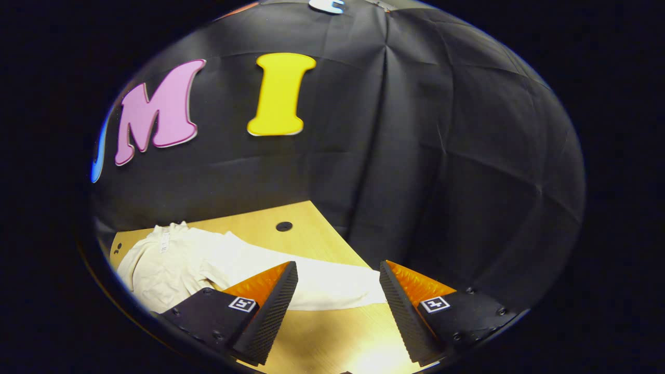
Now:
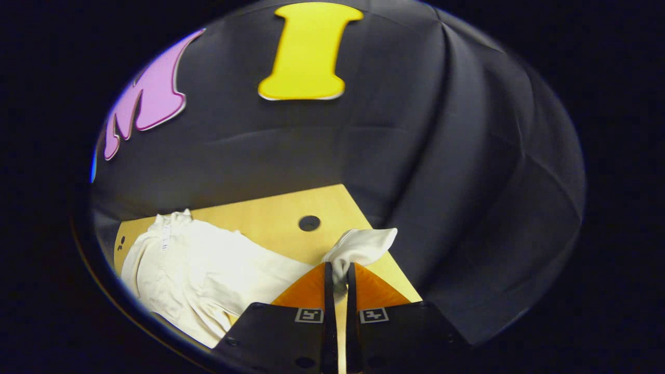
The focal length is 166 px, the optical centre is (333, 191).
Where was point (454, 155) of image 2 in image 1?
[396, 163]
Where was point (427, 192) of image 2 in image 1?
[382, 199]
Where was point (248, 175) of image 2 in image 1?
[237, 191]
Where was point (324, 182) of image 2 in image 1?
[296, 198]
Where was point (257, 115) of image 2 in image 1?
[247, 144]
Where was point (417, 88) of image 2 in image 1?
[359, 118]
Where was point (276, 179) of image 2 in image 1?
[258, 196]
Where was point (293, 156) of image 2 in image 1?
[270, 177]
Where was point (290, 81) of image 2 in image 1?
[268, 121]
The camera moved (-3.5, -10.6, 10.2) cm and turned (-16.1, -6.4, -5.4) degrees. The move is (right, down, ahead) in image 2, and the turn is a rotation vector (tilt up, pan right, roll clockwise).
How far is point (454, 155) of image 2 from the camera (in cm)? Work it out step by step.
Same point in image 1: (396, 163)
Lens distortion: too large to triangulate
Depth by eye ≈ 32.6 cm
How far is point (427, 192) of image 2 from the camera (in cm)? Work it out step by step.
Same point in image 1: (382, 199)
Lens distortion: too large to triangulate
Depth by eye ≈ 41.7 cm
